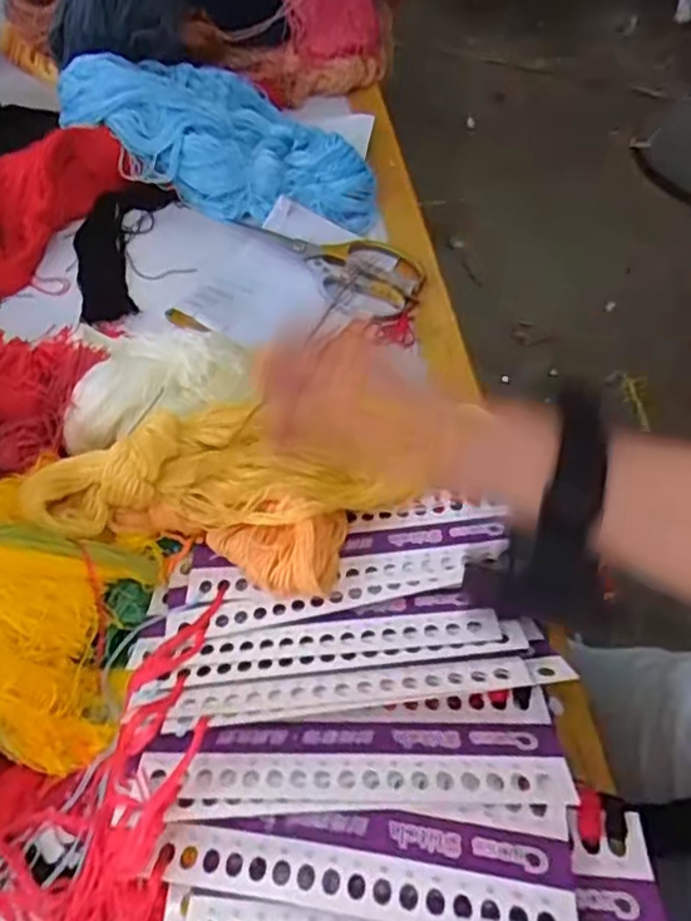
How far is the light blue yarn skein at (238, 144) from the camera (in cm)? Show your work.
Endpoints: (75, 59), (368, 232)
Real size ~ 38.5 cm
Size in pixels = sqrt((368 - 75)**2 + (232 - 59)**2) = 340 px
Focal length ~ 740 px
Depth = focal length * real size / size in pixels = 740 * 38.5 / 340 = 83.8 cm
